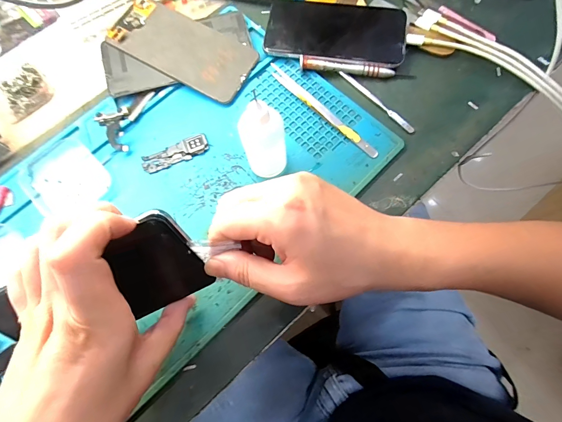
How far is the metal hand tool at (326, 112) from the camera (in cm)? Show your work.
Edge pixels: (270, 66), (377, 156)
Physical size across the line of sight ≈ 13.5 cm
Apparent size = √((377 - 270)² + (156 - 66)²) = 140 px
Focal length ≈ 310 px
Distance from the camera = focal length × physical size / apparent size = 310 × 13.5 / 140 = 29.9 cm
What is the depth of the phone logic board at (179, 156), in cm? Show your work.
Edge pixels: (143, 169), (207, 141)
Physical size across the line of sight ≈ 6.6 cm
Apparent size = √((207 - 143)² + (169 - 141)²) = 70 px
Distance from the camera = focal length × physical size / apparent size = 310 × 6.6 / 70 = 29.2 cm
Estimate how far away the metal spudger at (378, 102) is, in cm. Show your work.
Edge pixels: (341, 71), (414, 133)
Physical size across the line of sight ≈ 9.2 cm
Apparent size = √((414 - 341)² + (133 - 71)²) = 96 px
Distance from the camera = focal length × physical size / apparent size = 310 × 9.2 / 96 = 29.7 cm
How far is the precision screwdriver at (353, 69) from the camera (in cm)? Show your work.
Edge pixels: (299, 62), (396, 73)
Physical size across the line of sight ≈ 9.7 cm
Apparent size = √((396 - 299)² + (73 - 62)²) = 98 px
Distance from the camera = focal length × physical size / apparent size = 310 × 9.7 / 98 = 30.7 cm
